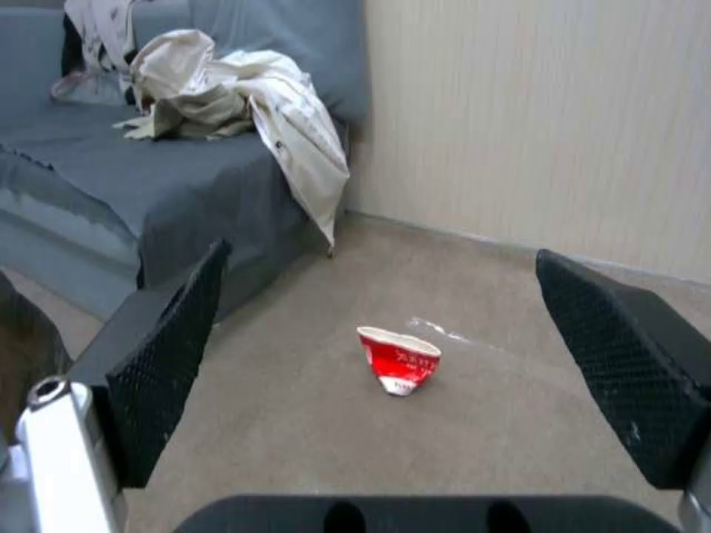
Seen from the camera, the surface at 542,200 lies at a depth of 104.4 centimetres.
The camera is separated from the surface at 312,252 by 113.6 centimetres.
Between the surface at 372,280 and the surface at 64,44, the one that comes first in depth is the surface at 372,280.
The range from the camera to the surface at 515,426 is 62.4 centimetres.
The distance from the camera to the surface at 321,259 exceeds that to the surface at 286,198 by 17.3 centimetres.
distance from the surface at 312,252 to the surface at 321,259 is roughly 4.7 centimetres
